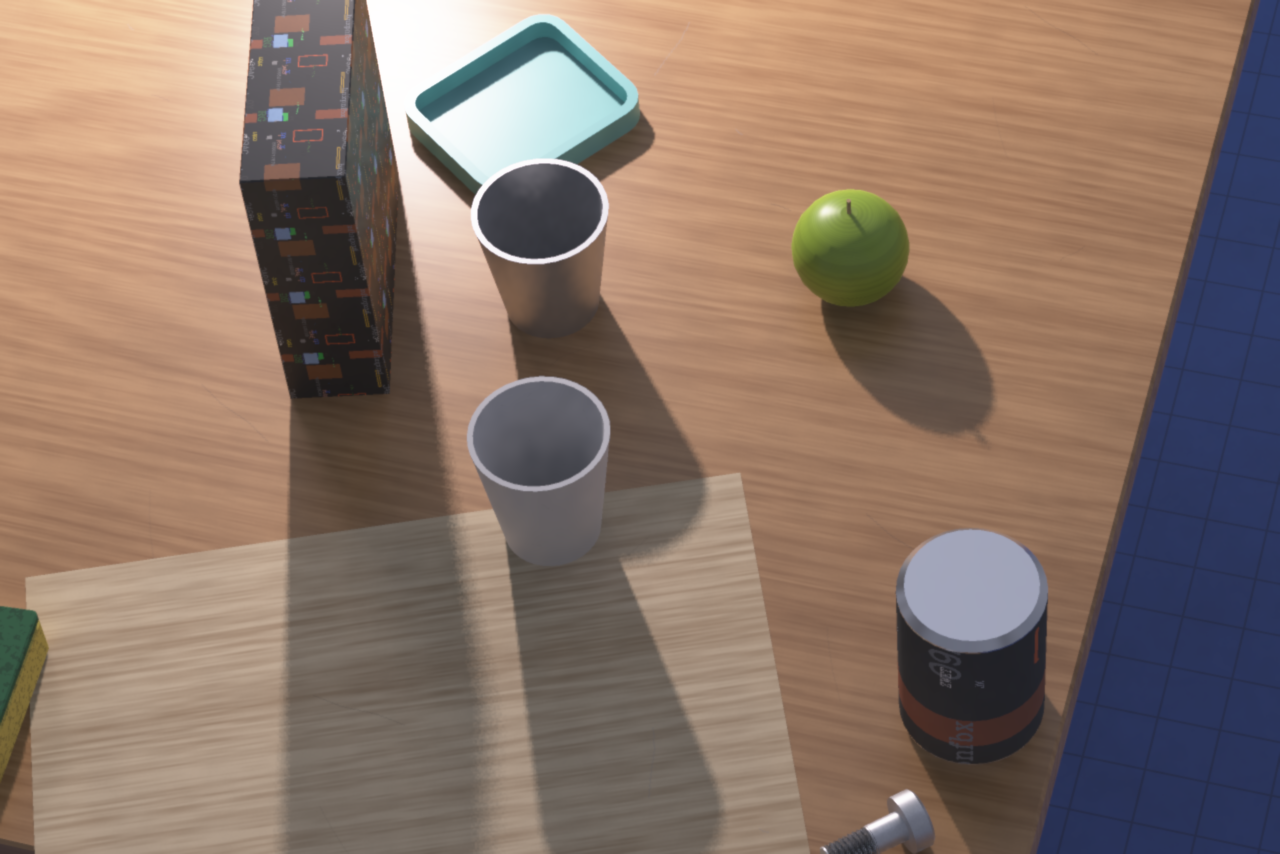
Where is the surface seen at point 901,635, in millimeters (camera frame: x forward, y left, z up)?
(1815, -128, -102)

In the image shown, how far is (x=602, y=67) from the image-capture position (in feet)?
7.07

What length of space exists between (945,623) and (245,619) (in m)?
0.39

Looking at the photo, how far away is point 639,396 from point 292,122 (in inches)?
9.95

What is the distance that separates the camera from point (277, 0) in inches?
77.65

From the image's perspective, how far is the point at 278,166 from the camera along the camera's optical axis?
1.90 metres

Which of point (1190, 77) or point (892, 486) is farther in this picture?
point (1190, 77)

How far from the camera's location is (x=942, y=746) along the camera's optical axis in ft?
6.09

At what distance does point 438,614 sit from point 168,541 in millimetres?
158

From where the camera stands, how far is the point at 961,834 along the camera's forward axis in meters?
1.84

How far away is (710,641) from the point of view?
6.312 ft

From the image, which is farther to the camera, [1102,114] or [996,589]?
[1102,114]

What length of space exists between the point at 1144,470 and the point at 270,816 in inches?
42.40

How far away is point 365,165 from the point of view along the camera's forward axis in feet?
6.49

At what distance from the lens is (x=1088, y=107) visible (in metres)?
2.13

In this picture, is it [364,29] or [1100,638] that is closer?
[364,29]

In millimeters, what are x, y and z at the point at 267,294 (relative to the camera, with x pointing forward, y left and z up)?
(1968, 198, 71)
